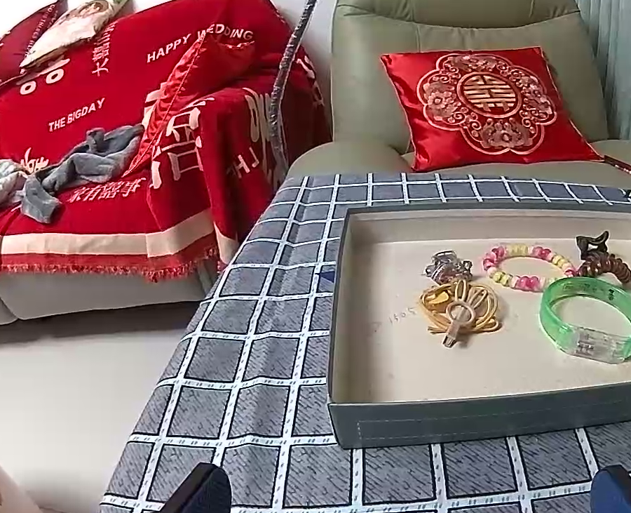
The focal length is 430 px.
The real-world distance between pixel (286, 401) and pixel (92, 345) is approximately 49.6 inches.
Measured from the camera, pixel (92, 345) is 49.6 inches away.
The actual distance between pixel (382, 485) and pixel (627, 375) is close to 6.3 inches.
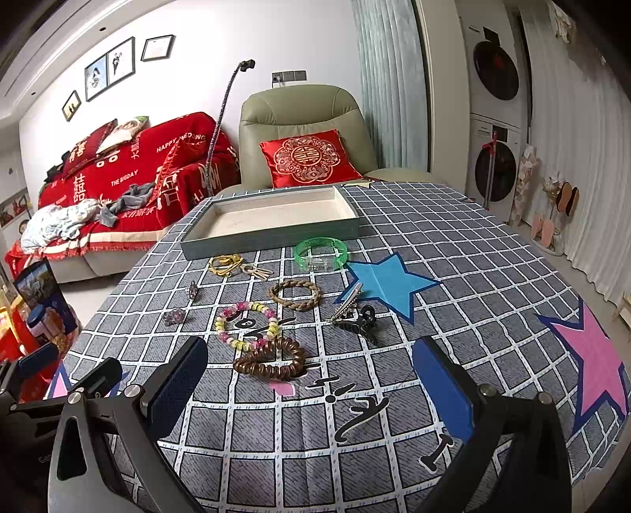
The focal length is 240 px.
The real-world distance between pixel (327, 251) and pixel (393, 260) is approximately 3.8 inches.
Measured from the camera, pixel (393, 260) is 12.6 inches away.
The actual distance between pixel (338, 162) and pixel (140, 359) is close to 42.8 inches.
